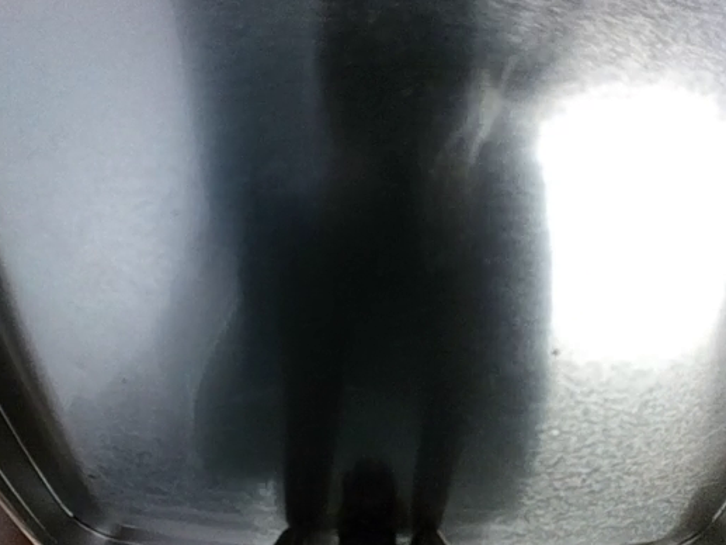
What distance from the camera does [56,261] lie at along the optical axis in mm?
60

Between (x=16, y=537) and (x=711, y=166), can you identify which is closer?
(x=711, y=166)

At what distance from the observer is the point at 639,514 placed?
3.11 inches

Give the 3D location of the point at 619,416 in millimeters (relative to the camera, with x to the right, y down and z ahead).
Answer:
(42, 23, 66)

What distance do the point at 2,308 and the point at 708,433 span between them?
0.419ft

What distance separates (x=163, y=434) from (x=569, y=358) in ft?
0.223

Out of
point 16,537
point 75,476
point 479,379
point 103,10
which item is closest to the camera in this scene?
point 103,10

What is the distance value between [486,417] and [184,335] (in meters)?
0.046

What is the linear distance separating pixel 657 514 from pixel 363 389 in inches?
2.89

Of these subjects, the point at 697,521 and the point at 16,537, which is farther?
the point at 16,537

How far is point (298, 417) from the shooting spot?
0.070m

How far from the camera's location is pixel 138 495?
8.6cm

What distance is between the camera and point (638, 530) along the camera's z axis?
82 millimetres

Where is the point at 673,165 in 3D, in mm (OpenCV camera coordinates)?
(37, -13, 47)

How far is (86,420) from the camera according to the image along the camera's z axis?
7.6 cm

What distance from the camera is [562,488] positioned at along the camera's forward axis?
7.5 centimetres

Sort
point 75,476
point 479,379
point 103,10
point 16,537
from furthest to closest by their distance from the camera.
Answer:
1. point 16,537
2. point 75,476
3. point 479,379
4. point 103,10

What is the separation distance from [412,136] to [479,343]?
29 millimetres

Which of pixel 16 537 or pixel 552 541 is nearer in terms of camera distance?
pixel 552 541

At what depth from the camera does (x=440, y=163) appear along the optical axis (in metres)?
0.051

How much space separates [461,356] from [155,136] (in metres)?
0.048

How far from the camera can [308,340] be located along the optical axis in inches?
2.49

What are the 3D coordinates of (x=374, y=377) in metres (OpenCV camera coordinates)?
(0.002, 0.015, 0.065)
